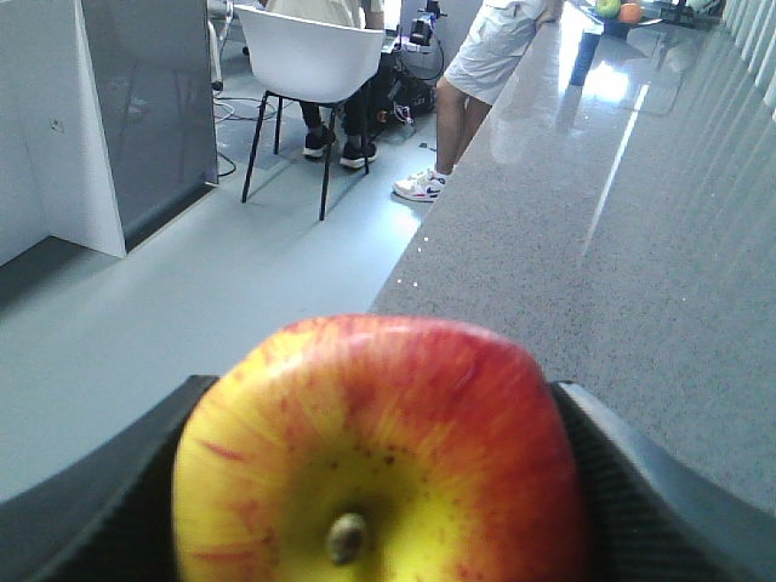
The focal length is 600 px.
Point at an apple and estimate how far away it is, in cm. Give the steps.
Pixel: (372, 448)
Endpoints: (178, 448), (570, 448)
Apparent size = 570 - 178 = 392 px
Physical size ~ 6.1 cm
Depth = focal length * physical size / apparent size = 600 * 6.1 / 392 = 9.3 cm
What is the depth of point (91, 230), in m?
2.196
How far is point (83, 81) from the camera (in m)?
1.825
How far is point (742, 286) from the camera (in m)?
0.893
